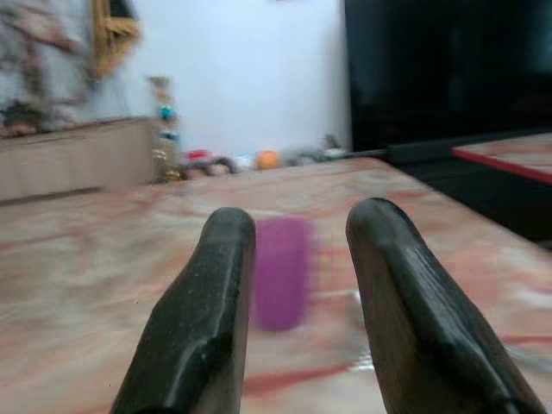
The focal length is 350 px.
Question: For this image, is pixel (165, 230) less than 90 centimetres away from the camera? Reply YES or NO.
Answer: YES

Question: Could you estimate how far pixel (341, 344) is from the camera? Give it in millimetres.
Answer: 275 millimetres

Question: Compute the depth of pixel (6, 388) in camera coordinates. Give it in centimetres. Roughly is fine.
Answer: 27 centimetres

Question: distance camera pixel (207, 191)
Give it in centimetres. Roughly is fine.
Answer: 78 centimetres

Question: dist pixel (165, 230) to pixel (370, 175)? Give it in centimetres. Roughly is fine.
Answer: 45 centimetres

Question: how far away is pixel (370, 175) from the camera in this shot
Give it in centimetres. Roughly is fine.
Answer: 77 centimetres

